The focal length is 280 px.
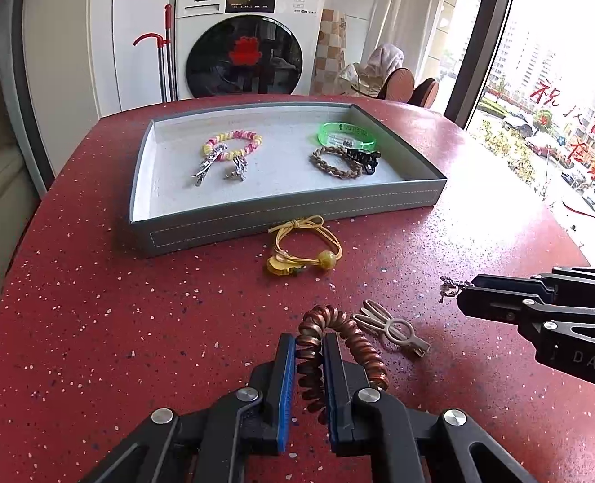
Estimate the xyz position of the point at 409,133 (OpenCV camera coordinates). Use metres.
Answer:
(0.189, -0.190, 0.426)

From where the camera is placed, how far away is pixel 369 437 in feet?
0.191

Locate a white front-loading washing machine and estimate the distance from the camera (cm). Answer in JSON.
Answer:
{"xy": [245, 44], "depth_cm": 91.6}

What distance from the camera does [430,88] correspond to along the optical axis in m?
0.822

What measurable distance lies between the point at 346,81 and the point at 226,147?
0.890 m

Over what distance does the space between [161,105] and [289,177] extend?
0.356 meters

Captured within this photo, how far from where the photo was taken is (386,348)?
0.160 metres

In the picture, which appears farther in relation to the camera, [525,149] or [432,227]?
[525,149]

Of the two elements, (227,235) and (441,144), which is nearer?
(227,235)

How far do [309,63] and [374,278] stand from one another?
1233mm

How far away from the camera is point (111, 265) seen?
0.605ft

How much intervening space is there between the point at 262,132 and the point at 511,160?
4830 millimetres

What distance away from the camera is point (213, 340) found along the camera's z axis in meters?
0.155

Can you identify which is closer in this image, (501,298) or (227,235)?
(501,298)

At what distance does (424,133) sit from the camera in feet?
1.447

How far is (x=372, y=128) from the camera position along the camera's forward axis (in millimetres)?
353

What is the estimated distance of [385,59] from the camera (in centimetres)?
86.3

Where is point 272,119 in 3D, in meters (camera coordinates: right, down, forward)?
(-0.036, -0.170, 0.357)

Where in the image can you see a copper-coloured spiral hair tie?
(309,342)
